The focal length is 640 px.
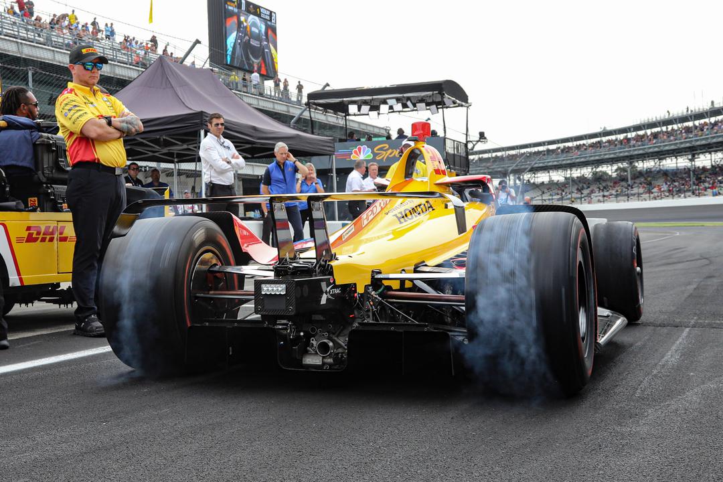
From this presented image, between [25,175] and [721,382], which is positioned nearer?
[721,382]

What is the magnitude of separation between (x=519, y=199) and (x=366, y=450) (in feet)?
41.3

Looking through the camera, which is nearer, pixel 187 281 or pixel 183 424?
pixel 183 424

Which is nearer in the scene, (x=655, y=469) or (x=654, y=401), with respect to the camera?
(x=655, y=469)

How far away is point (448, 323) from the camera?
3.83 m

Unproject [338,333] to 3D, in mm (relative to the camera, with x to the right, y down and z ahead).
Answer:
(-120, 483, 3328)

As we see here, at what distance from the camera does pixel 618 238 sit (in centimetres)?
501

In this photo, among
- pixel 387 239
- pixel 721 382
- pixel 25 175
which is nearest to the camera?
pixel 721 382

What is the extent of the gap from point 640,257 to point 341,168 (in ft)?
63.9

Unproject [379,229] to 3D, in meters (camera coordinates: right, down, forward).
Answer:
(0.12, -0.08, 4.48)

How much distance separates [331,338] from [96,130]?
263 cm

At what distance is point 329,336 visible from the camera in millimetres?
3227

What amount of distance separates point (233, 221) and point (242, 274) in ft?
2.24

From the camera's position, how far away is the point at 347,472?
2195mm

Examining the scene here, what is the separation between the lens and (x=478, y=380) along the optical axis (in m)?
3.13

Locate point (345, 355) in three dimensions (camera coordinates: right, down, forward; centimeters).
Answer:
(-8, 57, 317)

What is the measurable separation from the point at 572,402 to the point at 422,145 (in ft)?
9.31

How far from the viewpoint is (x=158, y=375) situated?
11.8 feet

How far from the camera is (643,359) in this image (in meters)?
3.88

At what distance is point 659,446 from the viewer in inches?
94.3

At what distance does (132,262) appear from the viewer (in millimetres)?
3496

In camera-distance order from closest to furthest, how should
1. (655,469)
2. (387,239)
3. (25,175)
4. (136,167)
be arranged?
(655,469), (387,239), (25,175), (136,167)

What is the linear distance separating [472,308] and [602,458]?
2.96 ft
